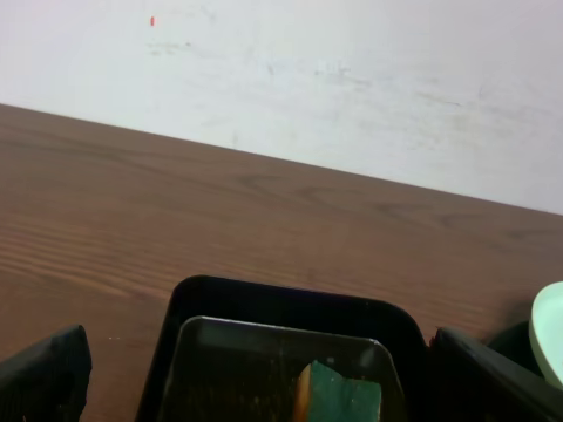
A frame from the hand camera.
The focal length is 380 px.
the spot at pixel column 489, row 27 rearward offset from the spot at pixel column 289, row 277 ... 0.13 metres
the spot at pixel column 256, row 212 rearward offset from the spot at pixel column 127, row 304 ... 0.16 metres
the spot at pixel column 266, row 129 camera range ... 0.58 metres
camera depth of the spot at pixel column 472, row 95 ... 0.55 metres
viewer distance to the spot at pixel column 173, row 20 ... 0.51 metres
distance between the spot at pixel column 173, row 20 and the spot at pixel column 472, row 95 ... 0.43 metres
